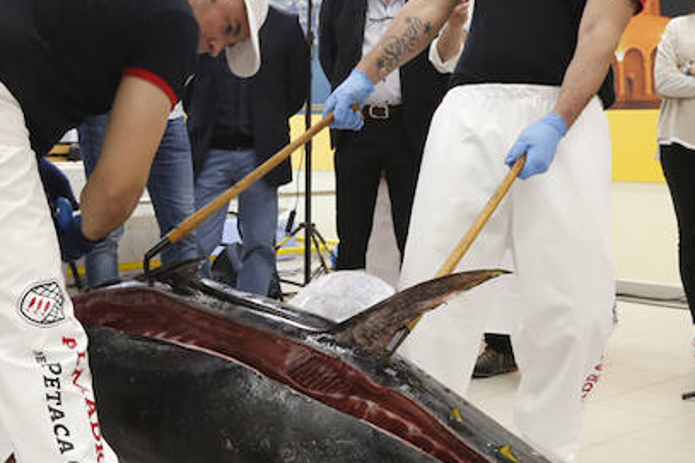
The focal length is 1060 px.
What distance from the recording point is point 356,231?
4642 millimetres

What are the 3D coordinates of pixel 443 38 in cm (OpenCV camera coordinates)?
(39, -78, 429)

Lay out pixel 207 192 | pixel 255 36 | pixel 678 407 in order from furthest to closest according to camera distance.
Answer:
1. pixel 207 192
2. pixel 678 407
3. pixel 255 36

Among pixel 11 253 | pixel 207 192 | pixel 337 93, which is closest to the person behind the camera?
pixel 11 253

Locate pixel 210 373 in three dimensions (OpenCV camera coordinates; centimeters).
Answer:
(-27, 28, 207)

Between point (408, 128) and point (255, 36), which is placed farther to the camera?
point (408, 128)

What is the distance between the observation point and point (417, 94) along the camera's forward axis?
174 inches

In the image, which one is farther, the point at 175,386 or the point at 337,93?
the point at 337,93

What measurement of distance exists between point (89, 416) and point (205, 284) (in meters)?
0.57

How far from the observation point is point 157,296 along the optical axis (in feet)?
7.51

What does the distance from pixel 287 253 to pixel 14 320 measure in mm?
7140

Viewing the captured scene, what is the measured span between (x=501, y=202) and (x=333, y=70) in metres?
2.23

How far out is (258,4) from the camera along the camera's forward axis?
2294mm

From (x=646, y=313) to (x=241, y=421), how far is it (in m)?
4.92

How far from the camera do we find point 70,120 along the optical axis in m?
2.08

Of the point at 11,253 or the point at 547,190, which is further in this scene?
the point at 547,190

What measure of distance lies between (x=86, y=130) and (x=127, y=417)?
90.9 inches

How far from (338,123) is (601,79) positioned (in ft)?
2.43

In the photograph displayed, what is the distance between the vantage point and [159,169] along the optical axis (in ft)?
14.2

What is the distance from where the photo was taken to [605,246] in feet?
8.72

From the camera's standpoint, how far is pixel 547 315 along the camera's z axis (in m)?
2.64

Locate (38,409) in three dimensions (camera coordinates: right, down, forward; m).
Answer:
(-0.52, 0.30, 1.79)

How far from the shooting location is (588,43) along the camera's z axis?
2583 mm
